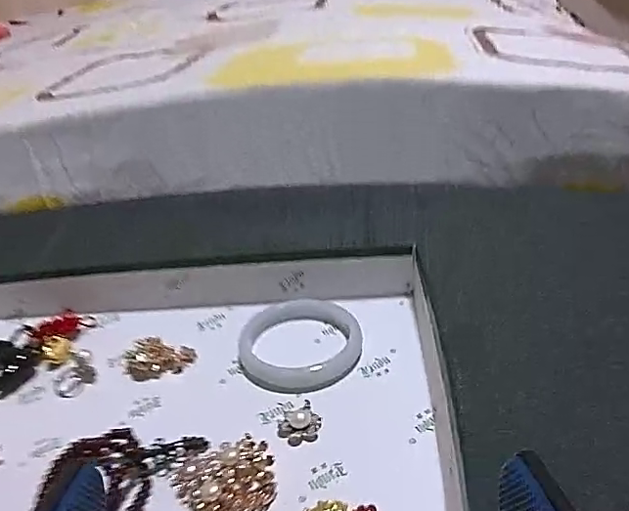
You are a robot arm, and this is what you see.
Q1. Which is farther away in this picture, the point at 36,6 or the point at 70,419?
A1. The point at 36,6.

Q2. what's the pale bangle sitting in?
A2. a shallow white box or tray

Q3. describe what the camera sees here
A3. A shallow white box with printed lettering holds a pale bangle and assorted jewelry on a dark surface, with a patterned white, grey and yellow cloth behind it and two dark blue gripper tips at the bottom.

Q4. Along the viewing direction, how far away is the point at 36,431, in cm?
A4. 29.3 centimeters.

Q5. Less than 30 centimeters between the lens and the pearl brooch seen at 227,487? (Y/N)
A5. Y.

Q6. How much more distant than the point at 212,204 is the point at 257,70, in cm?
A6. 8.4 centimeters.

